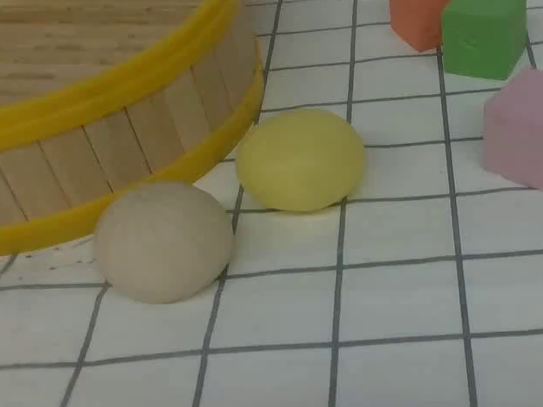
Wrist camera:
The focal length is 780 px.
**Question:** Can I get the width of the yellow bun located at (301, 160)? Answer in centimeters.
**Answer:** That'd be about 5 cm.

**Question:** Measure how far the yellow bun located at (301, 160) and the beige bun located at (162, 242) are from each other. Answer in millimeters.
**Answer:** approx 65 mm

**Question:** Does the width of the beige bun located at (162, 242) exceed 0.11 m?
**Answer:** No

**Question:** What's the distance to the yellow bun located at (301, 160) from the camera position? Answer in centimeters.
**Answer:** About 32 cm from the camera.

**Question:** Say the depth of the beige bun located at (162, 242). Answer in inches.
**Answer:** It's 11 in away.

